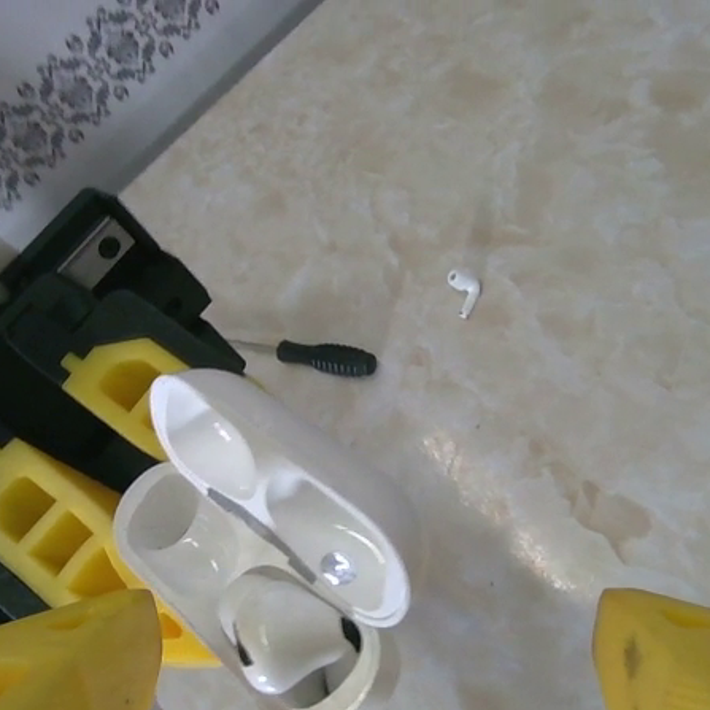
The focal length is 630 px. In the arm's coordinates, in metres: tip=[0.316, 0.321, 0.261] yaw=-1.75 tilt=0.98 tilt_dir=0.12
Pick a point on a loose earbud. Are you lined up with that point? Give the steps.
Loose earbud: at (464, 289)
Spot straight below the gripper: (377, 620)
Error right in the image ≈ -0.040 m, after correcting for the viewing angle (in raw pixels, the point is right of the landing spot)
Error up in the image ≈ 0.225 m
Image right, in the arm's axes = (cos(yaw), sin(yaw)) = (cos(-1.75), sin(-1.75)) = (-0.178, -0.984)
Image up, in the arm's axes = (-sin(yaw), cos(yaw)) = (0.984, -0.178)
Move = error right × image right + error up × image up = -0.040 × (-0.178, -0.984) + 0.225 × (0.984, -0.178) = (0.229, -0.001) m
Target = tip + move = (0.316, 0.321) + (0.229, -0.001) = (0.545, 0.320) m
Distance to move = √(0.229² + (-0.001)²) = 0.229 m
Lined up (within 0.02 m)? 0.229 ≥ 0.02, so no
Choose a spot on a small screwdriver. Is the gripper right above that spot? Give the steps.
Small screwdriver: at (321, 358)
Spot straight below the gripper: (377, 620)
Error right in the image ≈ -0.136 m
Error up in the image ≈ 0.189 m
Image right, in the arm's axes = (cos(yaw), sin(yaw)) = (cos(-1.75), sin(-1.75)) = (-0.178, -0.984)
Image up, in the arm's axes = (-sin(yaw), cos(yaw)) = (0.984, -0.178)
Move = error right × image right + error up × image up = -0.136 × (-0.178, -0.984) + 0.189 × (0.984, -0.178) = (0.210, 0.100) m
Target = tip + move = (0.316, 0.321) + (0.210, 0.100) = (0.526, 0.421) m
Distance to move = √(0.210² + 0.100²) = 0.233 m
Lined up (within 0.02 m)? 0.233 ≥ 0.02, so no
